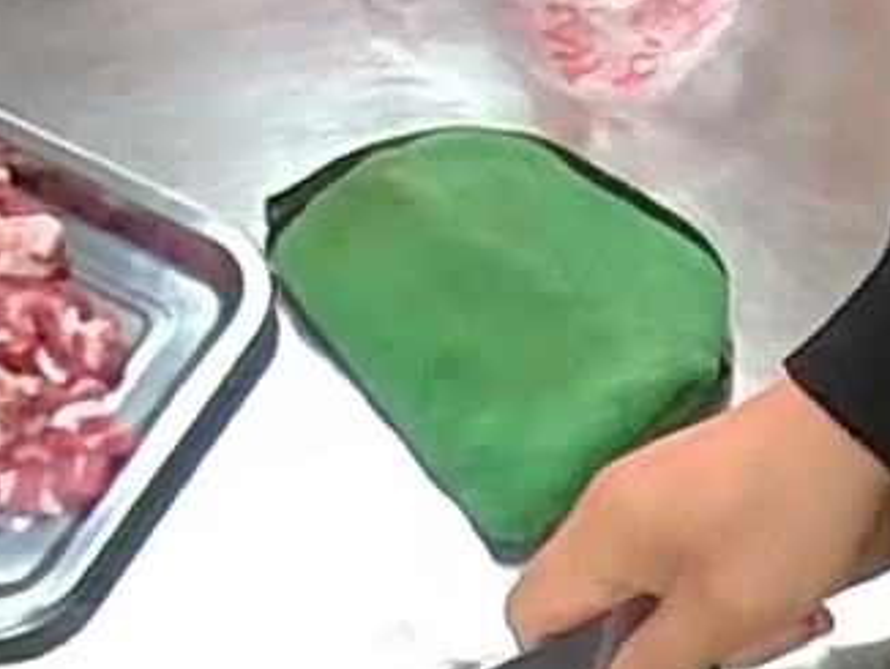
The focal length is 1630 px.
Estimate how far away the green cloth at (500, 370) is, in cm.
69.4
